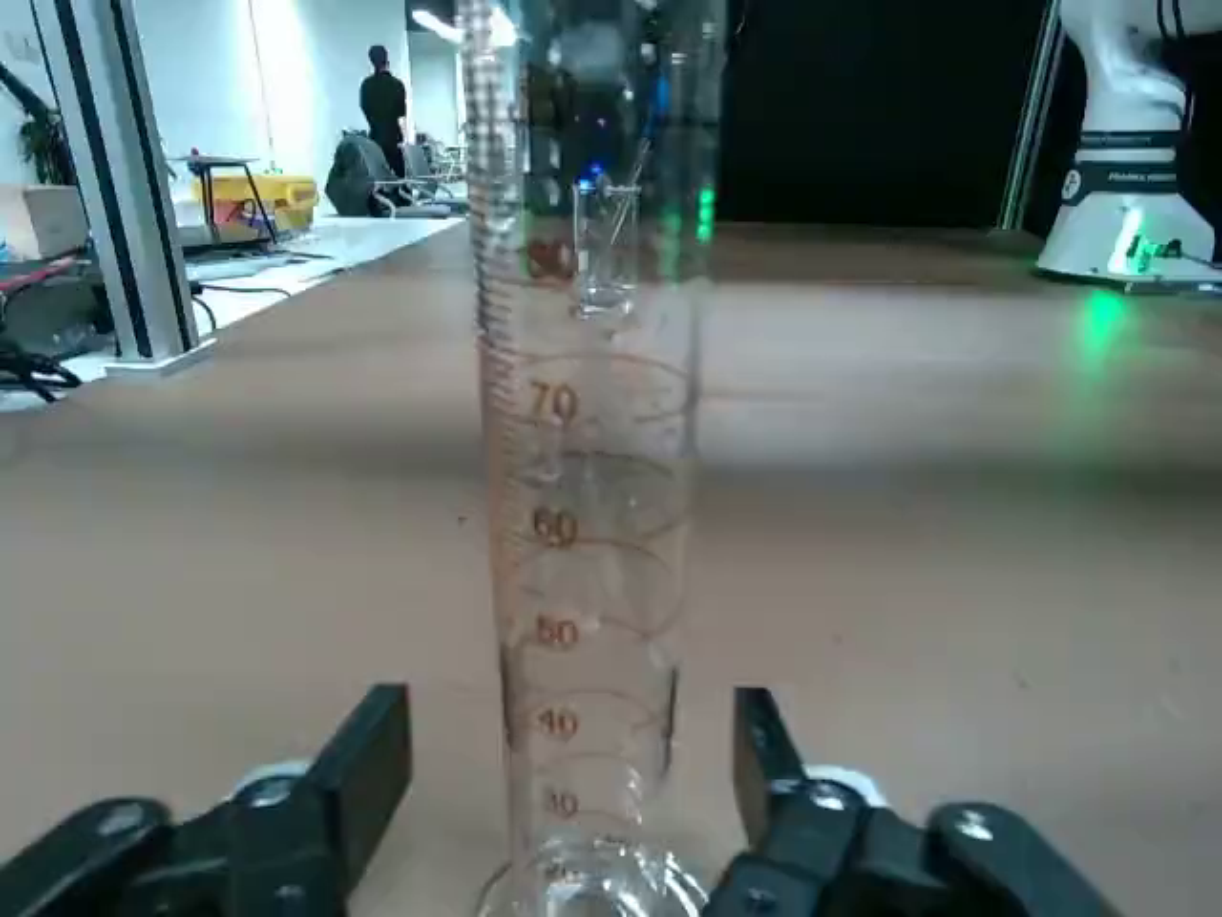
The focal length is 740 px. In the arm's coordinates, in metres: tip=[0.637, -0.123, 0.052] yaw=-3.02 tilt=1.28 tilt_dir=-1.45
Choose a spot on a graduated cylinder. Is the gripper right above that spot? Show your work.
Graduated cylinder: at (583, 497)
Spot straight below the gripper: (580, 877)
Offset right in the picture ≈ 0.004 m
Offset up in the picture ≈ -0.034 m (as if seen from straight overhead; perspective puts the point's pixel above the landing spot)
Picture right, in the arm's axes = (cos(yaw), sin(yaw)) = (cos(-3.02), sin(-3.02)) = (-0.993, -0.121)
Picture up, in the arm's axes = (-sin(yaw), cos(yaw)) = (0.121, -0.993)
Move = offset right × picture right + offset up × picture up = 0.004 × (-0.993, -0.121) + (-0.034) × (0.121, -0.993) = (-0.008, 0.033) m
Goal = tip + move = (0.637, -0.123) + (-0.008, 0.033) = (0.629, -0.090) m
Distance to move = √((-0.008)² + 0.033²) = 0.034 m
Lined up (within 0.02 m)? 0.034 ≥ 0.02, so no
